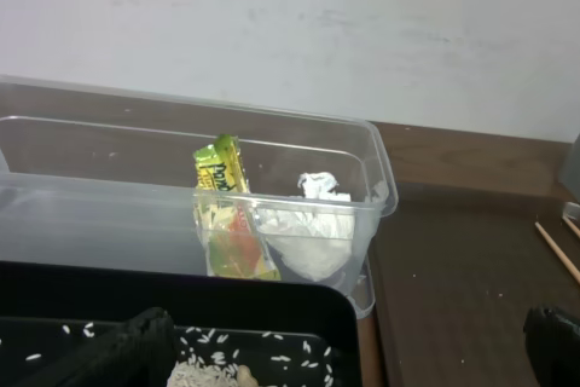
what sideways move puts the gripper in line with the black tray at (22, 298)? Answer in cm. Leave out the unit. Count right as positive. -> -20.6
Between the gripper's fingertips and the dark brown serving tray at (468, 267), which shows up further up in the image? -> The dark brown serving tray at (468, 267).
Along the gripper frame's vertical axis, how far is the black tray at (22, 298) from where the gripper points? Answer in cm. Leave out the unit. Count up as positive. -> -9.8
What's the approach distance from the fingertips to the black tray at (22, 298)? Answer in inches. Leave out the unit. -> 4.7
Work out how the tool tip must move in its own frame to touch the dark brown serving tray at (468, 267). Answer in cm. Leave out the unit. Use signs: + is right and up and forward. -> [11.1, -15.5, 22.4]
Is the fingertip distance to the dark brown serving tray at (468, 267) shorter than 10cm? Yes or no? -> No.
